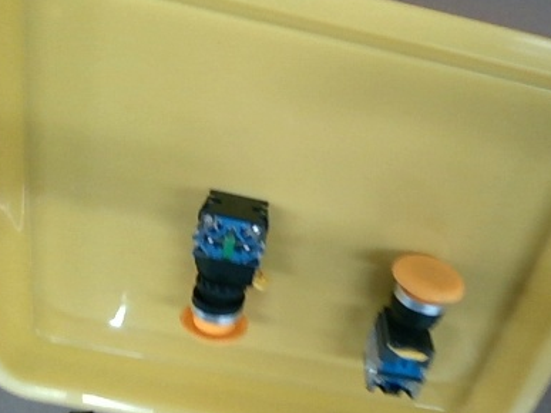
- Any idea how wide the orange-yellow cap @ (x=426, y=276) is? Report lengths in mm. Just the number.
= 40
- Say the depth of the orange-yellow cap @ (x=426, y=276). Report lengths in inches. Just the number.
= 11.5
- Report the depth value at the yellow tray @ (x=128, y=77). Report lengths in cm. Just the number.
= 26.9
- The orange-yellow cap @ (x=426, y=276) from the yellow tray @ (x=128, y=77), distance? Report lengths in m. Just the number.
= 0.182
